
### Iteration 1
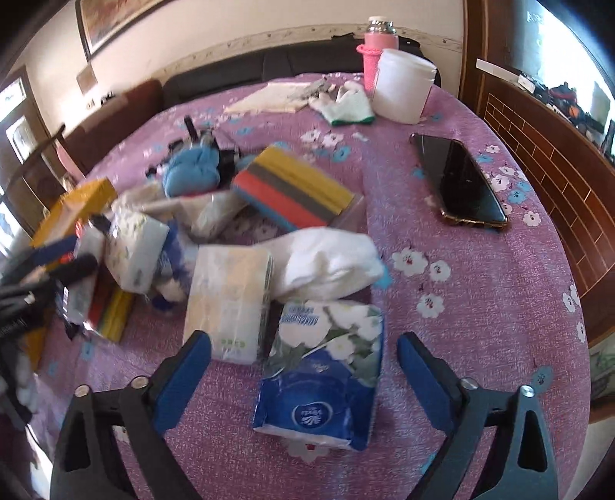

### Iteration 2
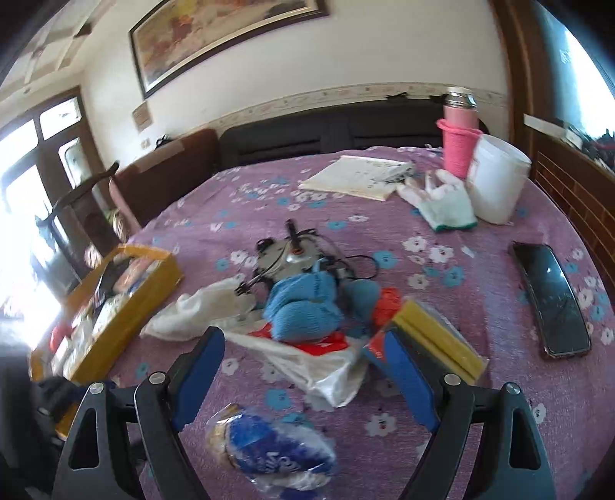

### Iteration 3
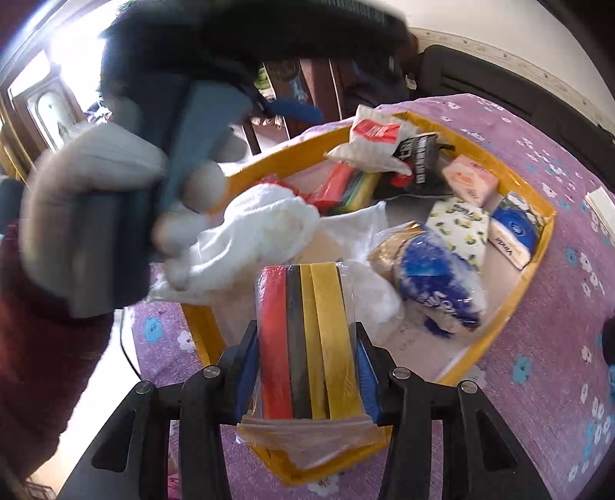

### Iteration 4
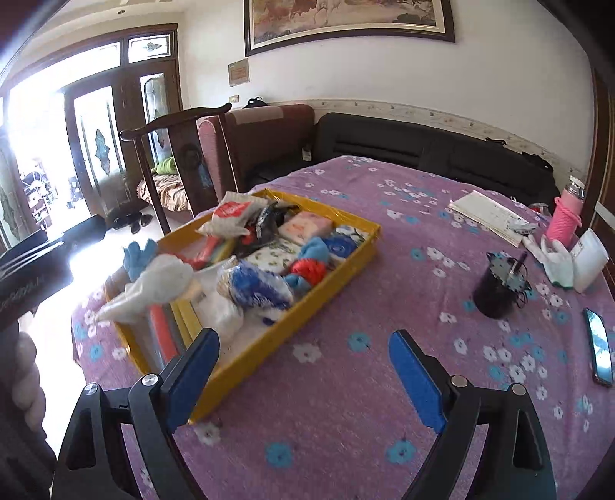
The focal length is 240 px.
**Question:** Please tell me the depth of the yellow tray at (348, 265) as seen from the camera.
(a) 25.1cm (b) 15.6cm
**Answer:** (a) 25.1cm

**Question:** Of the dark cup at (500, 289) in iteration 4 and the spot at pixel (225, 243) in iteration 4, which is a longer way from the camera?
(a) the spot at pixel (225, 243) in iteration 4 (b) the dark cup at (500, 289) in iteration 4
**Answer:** (a) the spot at pixel (225, 243) in iteration 4

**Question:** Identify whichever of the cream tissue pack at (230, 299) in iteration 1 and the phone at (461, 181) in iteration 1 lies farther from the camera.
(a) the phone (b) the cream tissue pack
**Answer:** (a) the phone

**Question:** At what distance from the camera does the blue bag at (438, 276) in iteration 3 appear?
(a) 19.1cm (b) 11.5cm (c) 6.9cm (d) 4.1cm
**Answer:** (b) 11.5cm

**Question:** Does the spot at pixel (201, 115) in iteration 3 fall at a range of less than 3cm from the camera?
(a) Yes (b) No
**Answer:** (b) No

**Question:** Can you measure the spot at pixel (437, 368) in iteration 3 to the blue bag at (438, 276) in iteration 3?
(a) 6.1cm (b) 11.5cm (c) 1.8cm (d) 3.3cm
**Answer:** (a) 6.1cm

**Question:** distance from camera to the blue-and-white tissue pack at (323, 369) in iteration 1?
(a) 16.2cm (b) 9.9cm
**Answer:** (b) 9.9cm

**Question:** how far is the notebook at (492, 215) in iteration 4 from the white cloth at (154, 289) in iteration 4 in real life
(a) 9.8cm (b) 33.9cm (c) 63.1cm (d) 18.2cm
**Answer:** (c) 63.1cm

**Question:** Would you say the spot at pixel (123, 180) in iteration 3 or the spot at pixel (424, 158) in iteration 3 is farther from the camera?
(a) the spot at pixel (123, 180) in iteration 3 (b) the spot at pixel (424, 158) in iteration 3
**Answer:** (b) the spot at pixel (424, 158) in iteration 3

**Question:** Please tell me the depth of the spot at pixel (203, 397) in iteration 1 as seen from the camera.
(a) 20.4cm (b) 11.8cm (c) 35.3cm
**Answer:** (b) 11.8cm

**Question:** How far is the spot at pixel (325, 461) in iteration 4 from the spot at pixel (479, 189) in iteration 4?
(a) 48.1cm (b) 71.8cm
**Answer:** (b) 71.8cm

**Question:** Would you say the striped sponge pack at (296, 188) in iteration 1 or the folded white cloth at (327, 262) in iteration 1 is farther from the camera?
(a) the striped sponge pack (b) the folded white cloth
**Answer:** (a) the striped sponge pack

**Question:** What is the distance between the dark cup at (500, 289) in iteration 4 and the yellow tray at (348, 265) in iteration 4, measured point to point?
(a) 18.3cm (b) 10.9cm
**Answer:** (a) 18.3cm

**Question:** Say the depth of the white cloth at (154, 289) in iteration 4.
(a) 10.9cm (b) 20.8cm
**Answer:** (b) 20.8cm

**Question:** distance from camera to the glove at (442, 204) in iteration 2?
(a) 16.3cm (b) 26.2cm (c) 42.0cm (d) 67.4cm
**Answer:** (b) 26.2cm

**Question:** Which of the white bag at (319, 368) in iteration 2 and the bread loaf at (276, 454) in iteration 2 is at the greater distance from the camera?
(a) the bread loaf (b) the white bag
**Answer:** (b) the white bag

